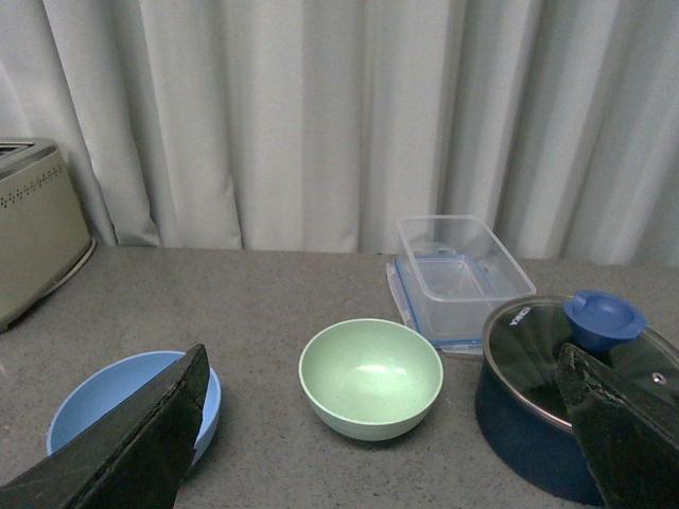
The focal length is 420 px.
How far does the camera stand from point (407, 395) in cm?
42.4

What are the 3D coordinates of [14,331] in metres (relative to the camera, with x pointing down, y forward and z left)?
(0.092, 0.537, 0.418)

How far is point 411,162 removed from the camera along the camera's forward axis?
62.2 centimetres

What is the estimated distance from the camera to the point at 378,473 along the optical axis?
0.369 meters

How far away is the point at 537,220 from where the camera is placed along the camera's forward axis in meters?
0.671

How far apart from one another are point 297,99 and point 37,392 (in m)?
0.465

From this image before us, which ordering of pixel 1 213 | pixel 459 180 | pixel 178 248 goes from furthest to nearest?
pixel 178 248 > pixel 459 180 > pixel 1 213

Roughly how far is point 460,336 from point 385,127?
311 millimetres

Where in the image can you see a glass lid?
(557, 396)

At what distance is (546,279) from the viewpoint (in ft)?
2.130

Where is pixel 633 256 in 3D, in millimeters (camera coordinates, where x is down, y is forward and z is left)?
(-6, 685, -481)

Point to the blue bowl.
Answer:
(120, 399)

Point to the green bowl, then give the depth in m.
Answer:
(370, 375), 0.451 m

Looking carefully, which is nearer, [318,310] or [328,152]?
[318,310]

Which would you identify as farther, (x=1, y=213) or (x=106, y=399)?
(x=1, y=213)

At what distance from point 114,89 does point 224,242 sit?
27.0 cm

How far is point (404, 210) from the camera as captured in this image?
0.666 metres

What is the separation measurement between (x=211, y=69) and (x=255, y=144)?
0.113 metres

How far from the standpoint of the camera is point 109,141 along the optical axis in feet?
1.939

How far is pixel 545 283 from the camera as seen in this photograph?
2.101 ft
